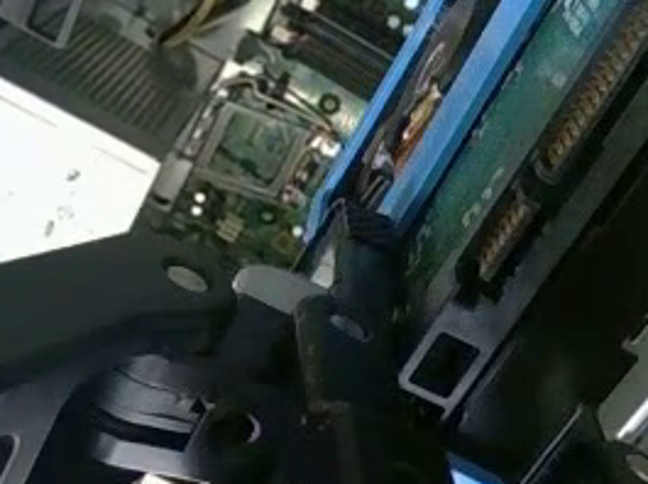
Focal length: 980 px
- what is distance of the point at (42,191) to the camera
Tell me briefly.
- From the lens, the point at (42,191) is about 16.2 in away.
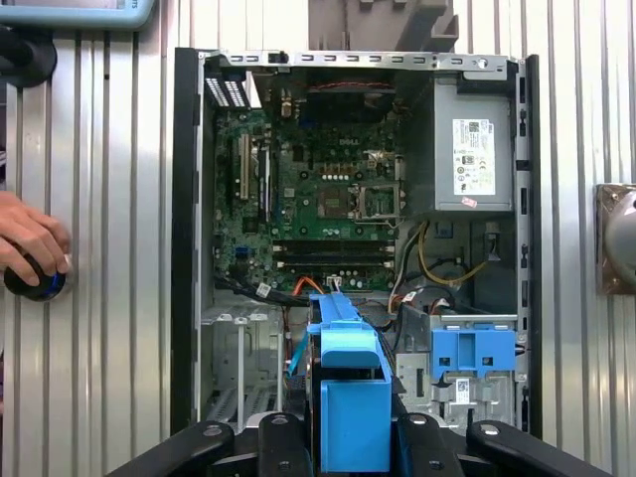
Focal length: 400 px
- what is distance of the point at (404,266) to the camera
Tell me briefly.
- From the lens, the point at (404,266) is about 21.0 in away.
